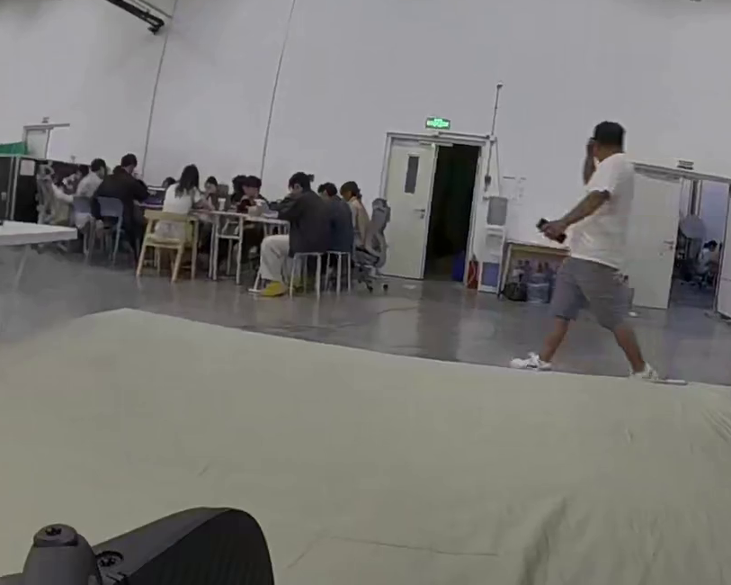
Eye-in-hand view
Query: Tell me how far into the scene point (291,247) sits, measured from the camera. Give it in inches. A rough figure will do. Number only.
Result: 200
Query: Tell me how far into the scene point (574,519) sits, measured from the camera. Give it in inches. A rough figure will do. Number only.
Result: 23
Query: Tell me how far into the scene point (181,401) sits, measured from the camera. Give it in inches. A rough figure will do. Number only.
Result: 38
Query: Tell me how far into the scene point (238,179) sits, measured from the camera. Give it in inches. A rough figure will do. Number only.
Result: 268
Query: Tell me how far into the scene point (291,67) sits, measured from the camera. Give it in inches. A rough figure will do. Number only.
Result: 302
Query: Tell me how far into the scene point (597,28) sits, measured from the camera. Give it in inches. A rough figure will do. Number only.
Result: 251
